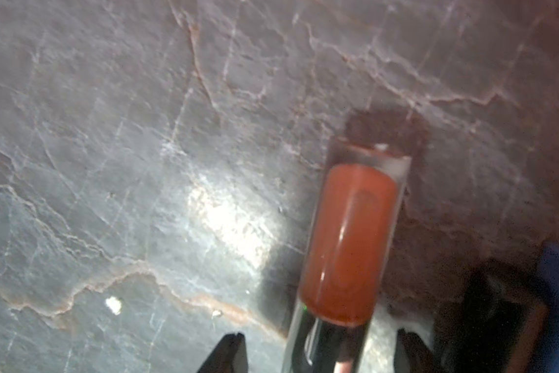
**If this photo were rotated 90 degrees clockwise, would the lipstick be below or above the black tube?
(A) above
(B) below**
A

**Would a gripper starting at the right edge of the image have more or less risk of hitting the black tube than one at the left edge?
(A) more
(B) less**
A

